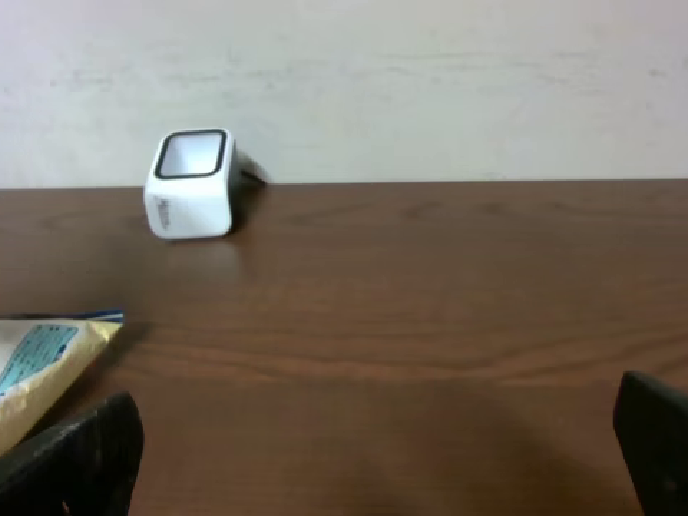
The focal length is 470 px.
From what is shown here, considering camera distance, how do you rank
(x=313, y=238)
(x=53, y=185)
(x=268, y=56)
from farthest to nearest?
(x=53, y=185) → (x=268, y=56) → (x=313, y=238)

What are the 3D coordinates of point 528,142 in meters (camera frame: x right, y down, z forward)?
(0.222, -0.139, 0.546)

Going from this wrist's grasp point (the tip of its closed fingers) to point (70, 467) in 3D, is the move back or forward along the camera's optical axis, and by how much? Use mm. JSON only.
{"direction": "back", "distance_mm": 24}

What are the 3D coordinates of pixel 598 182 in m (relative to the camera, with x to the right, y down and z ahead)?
(0.317, -0.094, 0.561)

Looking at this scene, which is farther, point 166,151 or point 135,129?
point 135,129

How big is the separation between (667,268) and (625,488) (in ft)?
0.80

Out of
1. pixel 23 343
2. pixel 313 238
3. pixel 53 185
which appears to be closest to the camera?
pixel 23 343

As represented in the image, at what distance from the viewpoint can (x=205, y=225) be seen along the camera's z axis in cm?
49.1

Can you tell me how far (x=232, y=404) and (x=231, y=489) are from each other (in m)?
0.06

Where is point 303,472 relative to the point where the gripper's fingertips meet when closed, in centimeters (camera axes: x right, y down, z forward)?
(-2.7, 8.7, 17.0)

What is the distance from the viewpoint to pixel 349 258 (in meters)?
0.45

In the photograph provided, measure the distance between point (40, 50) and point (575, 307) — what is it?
651 mm

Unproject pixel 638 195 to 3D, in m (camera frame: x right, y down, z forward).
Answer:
(0.344, -0.073, 0.523)

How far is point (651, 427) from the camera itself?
7.6cm

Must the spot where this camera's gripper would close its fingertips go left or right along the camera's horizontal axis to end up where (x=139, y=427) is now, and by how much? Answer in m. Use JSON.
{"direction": "left", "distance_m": 0.044}

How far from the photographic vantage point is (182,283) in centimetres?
43.9

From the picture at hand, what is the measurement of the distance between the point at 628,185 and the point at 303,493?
0.52m

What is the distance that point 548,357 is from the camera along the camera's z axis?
0.32 meters

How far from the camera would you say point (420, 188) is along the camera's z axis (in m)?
0.58

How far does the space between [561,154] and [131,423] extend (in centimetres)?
57.3

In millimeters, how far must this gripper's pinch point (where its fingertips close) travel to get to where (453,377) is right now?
235

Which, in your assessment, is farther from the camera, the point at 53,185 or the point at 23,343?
the point at 53,185

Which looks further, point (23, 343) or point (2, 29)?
point (2, 29)

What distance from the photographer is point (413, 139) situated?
56.4 cm

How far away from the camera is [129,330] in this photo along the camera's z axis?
387 millimetres

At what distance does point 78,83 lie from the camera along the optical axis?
1.912 ft

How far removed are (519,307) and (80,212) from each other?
0.53 meters
